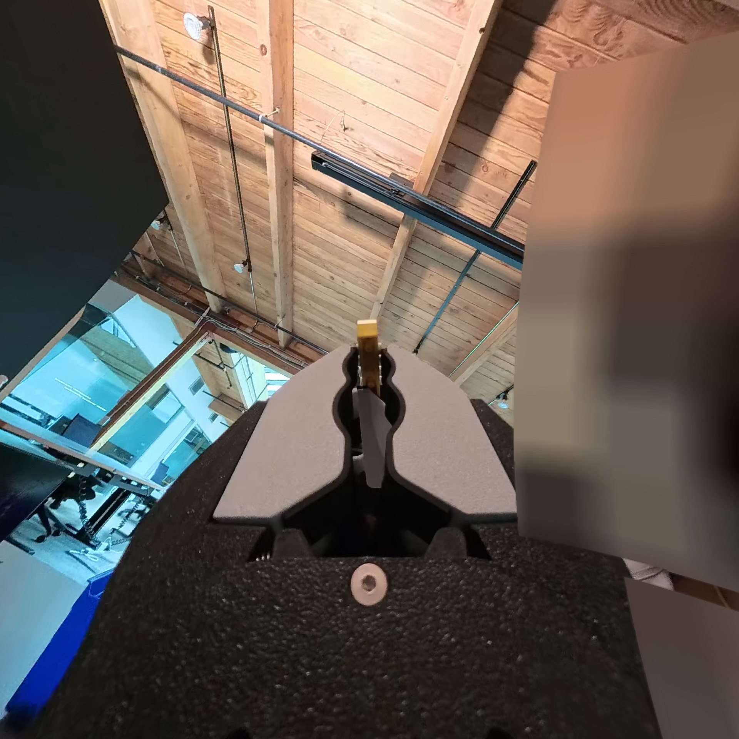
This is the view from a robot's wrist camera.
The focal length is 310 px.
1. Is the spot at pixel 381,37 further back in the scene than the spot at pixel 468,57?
yep
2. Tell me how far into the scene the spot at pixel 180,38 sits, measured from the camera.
around 2.43 metres
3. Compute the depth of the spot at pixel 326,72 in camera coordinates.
around 2.18 metres
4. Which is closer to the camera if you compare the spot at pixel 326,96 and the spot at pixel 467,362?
the spot at pixel 326,96
